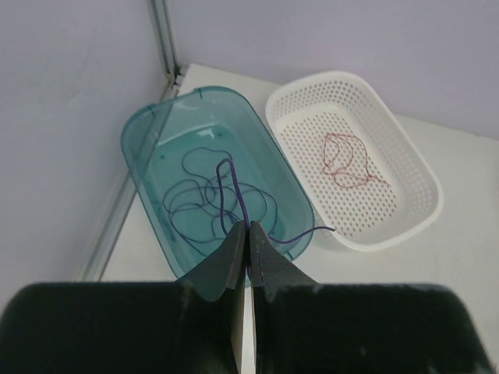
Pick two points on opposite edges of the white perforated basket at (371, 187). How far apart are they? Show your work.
Physical size ≈ 36.5 cm
Edge pixels: (313, 75), (399, 242)
Apparent size = sqrt((399 - 313)^2 + (242 - 75)^2) = 188 px
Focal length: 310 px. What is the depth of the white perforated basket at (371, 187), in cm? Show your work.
Depth = focal length * physical size / apparent size = 310 * 36.5 / 188 = 60.2 cm
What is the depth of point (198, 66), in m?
0.72
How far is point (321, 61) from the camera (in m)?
0.63
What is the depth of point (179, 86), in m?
0.71
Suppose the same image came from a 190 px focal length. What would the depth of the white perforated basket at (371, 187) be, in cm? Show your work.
Depth = focal length * physical size / apparent size = 190 * 36.5 / 188 = 36.9 cm
